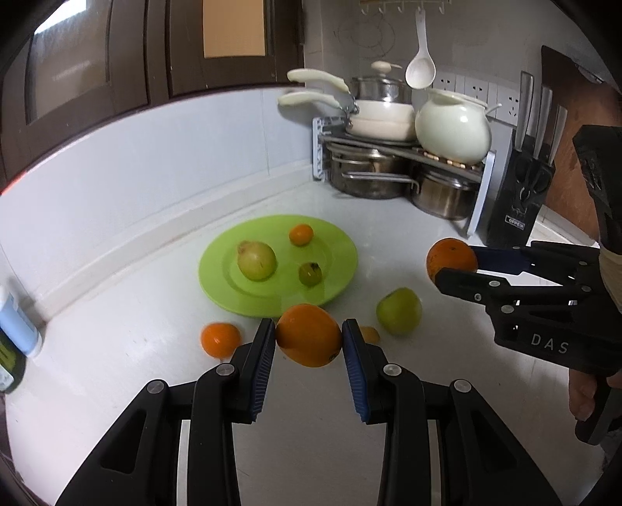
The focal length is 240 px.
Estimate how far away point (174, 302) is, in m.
0.29
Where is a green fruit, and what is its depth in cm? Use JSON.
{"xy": [398, 311], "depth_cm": 21.9}
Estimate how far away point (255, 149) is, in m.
0.46
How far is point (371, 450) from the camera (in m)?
0.15
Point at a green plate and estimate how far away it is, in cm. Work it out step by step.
Position in the image: (331, 248)
Edges: (201, 285), (353, 244)
Size in the image = √((353 − 201)² + (285 − 244)²) = 157 px
Real size ≈ 21.6 cm
Depth = focal length × real size / size in the image = 240 × 21.6 / 157 = 33.0 cm
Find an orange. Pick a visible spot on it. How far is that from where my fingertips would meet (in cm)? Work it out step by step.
Where the fingertips would meet: pixel (308, 326), depth ≈ 13.1 cm
Orange: pixel (307, 332), depth ≈ 11.0 cm
Forward = object depth − fingertip depth = 11.0 − 13.1 = -2.1 cm
Right of the fingertips ≈ 0.0 cm
Down from the fingertips ≈ -0.2 cm
Distance = √(forward² + right² + down²) = √((-2.1)² + 0.0² + (-0.2)²) = 2.1 cm
